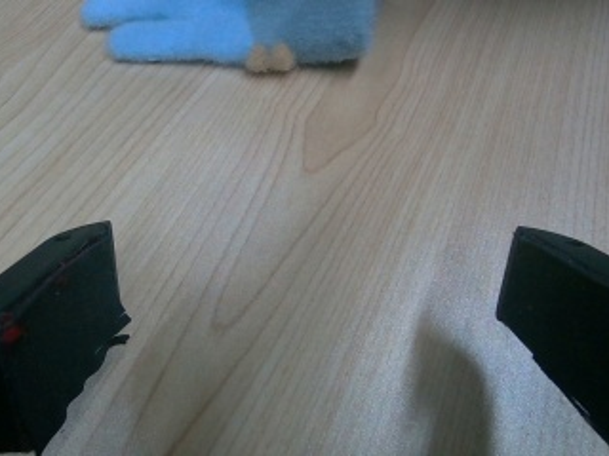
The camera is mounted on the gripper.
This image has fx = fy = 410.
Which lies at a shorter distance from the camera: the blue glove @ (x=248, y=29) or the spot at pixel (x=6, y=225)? the spot at pixel (x=6, y=225)
